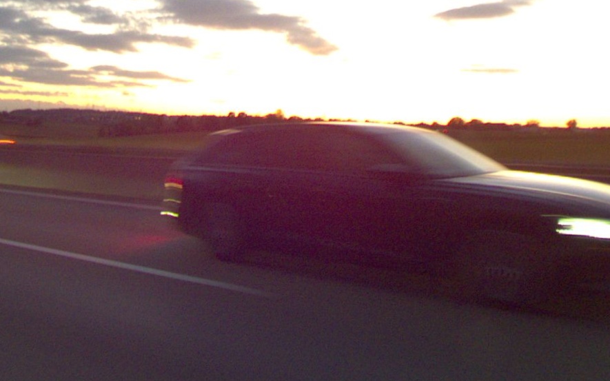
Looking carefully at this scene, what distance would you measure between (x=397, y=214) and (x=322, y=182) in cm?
82

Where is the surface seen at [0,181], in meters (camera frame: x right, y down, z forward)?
(-7.29, -0.17, 15.80)

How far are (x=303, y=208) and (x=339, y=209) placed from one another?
0.35 m

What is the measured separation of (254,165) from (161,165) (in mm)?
1199

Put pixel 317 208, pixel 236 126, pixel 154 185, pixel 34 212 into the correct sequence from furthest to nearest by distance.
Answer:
pixel 34 212 > pixel 236 126 > pixel 154 185 > pixel 317 208

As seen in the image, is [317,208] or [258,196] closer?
[317,208]

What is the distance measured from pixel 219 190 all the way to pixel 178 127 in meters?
1.17

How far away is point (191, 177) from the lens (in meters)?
7.53

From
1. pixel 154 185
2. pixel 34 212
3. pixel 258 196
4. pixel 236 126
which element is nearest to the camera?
pixel 258 196

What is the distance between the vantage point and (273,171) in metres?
7.07

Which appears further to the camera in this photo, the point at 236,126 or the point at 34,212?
the point at 34,212

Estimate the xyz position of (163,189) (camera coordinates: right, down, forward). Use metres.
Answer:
(-1.63, 0.00, 7.79)

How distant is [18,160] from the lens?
51.3ft

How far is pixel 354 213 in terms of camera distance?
6.80 meters

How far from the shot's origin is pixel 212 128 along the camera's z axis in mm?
8233

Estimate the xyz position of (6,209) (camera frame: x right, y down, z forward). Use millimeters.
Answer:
(-5085, 353, 11318)

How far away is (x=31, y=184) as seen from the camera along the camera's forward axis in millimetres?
15062

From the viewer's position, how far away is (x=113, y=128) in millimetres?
8661

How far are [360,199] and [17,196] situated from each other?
9.33 meters

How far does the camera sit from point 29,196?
44.6ft

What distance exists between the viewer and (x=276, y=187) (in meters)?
7.16

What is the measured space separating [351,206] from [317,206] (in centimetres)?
33
